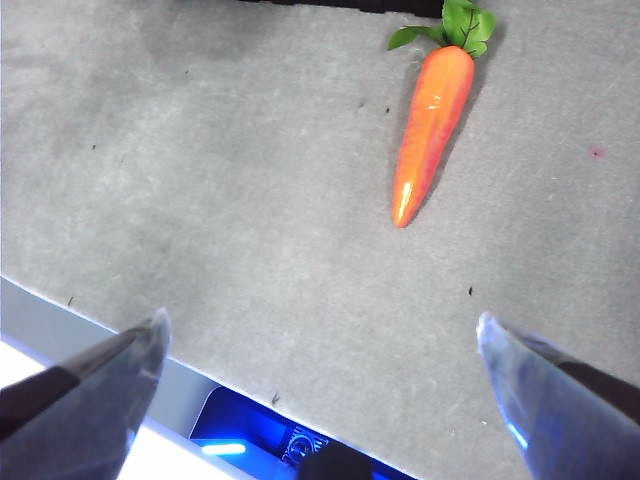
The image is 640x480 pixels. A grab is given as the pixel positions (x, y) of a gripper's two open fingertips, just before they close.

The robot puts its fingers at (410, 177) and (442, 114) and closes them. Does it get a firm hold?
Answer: No

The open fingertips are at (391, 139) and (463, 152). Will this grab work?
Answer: Yes

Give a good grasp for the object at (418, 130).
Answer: [[393, 138], [460, 153]]

